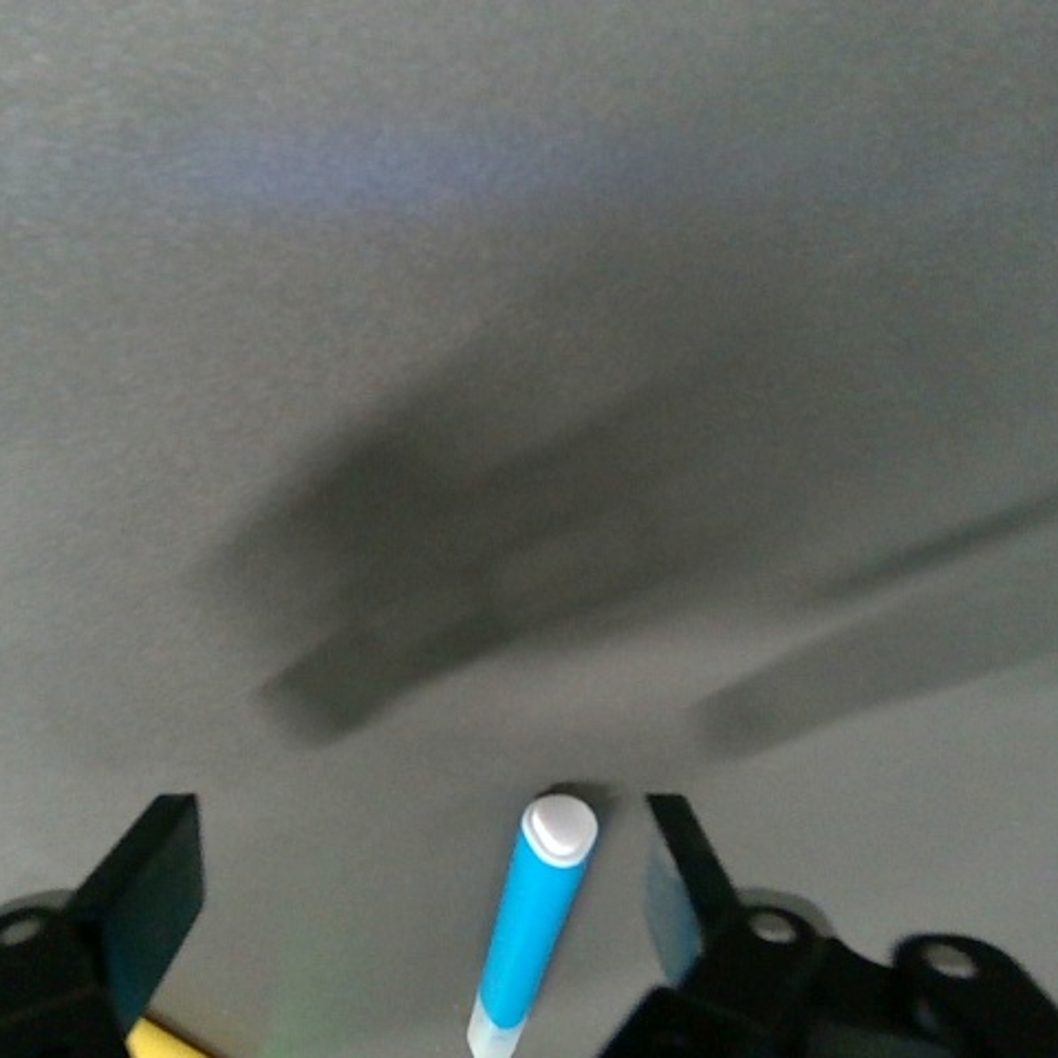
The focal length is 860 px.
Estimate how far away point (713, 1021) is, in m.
0.083
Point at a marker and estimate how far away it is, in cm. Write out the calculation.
Position in the image: (532, 924)
Endpoints: (495, 917), (560, 936)
Span in pixels = sqrt((560 - 495)**2 + (936 - 917)**2) = 68 px
Physical span ~ 1.5 cm
Distance = focal length * physical span / span in pixels = 860 * 1.5 / 68 = 19.0 cm
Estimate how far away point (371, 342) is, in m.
0.108
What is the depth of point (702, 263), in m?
0.098
